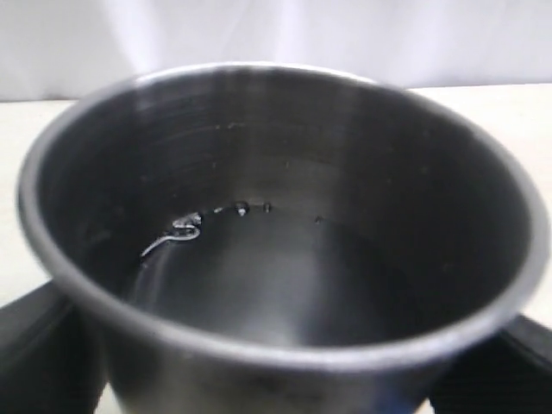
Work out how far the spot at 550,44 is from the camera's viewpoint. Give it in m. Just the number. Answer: 0.509
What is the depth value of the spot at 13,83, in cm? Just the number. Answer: 37.0
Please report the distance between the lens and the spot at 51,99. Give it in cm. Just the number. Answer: 38.7
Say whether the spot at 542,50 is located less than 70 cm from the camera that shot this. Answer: yes
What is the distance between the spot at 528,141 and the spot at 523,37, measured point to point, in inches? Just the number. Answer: 7.0
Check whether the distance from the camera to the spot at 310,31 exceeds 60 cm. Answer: no
